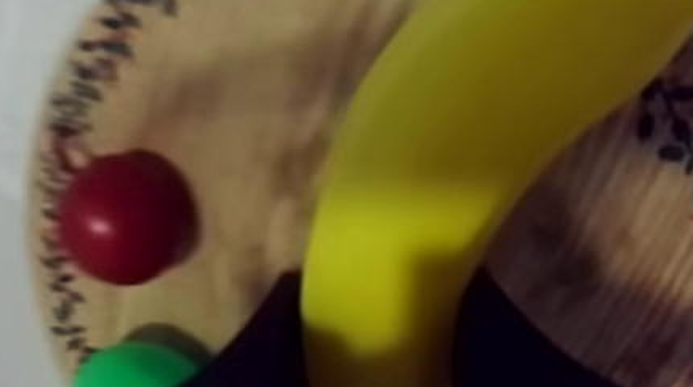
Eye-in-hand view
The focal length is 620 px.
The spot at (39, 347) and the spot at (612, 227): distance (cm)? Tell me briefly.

Straight-line distance, the spot at (39, 347) to the spot at (612, 227): 29.7 cm.

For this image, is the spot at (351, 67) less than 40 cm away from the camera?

yes

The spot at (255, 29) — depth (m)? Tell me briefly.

The spot at (255, 29) has a depth from the camera of 0.223 m.

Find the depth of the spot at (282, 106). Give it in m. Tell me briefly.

The distance from the camera to the spot at (282, 106) is 0.229 m.

